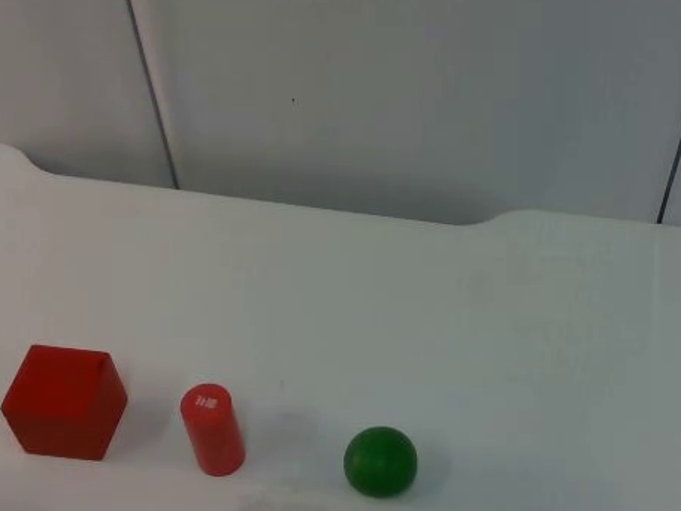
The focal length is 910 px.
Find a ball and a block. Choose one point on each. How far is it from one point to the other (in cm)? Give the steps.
Ball: at (378, 456), depth ~ 53.2 cm
Block: at (63, 405), depth ~ 53.0 cm
Gap in the image plane ~ 18.4 cm
Depth gap = 53.2 - 53.0 = 0.2 cm
Total distance = sqrt(gap in the image plane**2 + depth gap**2) = sqrt(18.4**2 + 0.2**2) = 18.4 cm
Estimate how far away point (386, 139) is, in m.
0.693
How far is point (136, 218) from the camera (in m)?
0.700
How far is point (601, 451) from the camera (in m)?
0.584
